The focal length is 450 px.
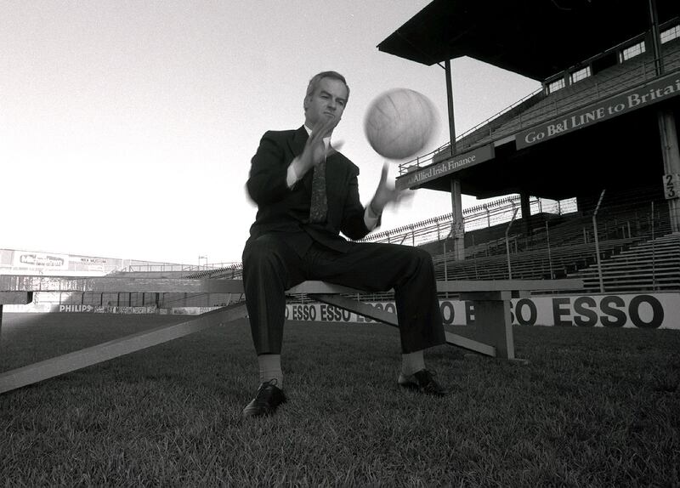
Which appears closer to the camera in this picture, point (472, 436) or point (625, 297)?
point (472, 436)

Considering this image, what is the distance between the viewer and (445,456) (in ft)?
4.27

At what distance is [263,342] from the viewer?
1915mm

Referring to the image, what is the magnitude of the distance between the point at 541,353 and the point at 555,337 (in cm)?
183

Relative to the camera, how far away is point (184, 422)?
5.52 ft

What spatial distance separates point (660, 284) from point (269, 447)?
9.47 metres

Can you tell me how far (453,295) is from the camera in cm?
1370

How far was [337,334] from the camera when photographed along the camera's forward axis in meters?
6.83

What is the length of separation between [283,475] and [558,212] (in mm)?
22487

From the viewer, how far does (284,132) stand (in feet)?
8.04

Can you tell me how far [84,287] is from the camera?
211 centimetres

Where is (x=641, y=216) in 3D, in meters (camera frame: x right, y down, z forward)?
(7.82, -0.72, 11.73)

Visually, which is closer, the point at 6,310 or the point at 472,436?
the point at 472,436

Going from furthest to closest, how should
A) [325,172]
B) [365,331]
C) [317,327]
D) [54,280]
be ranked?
[317,327], [365,331], [325,172], [54,280]

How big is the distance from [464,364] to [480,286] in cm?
64

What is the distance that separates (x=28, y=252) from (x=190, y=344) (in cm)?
4956

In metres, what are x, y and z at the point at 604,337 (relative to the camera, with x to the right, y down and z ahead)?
(3.02, 1.07, 5.15)

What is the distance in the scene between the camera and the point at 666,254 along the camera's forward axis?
9500 mm

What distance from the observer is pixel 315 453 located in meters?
1.31

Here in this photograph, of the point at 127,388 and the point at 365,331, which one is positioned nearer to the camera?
the point at 127,388

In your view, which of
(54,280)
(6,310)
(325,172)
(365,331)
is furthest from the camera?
(6,310)

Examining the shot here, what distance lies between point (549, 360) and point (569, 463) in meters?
2.32

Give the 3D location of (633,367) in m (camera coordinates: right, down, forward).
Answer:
(1.86, 0.78, 2.86)
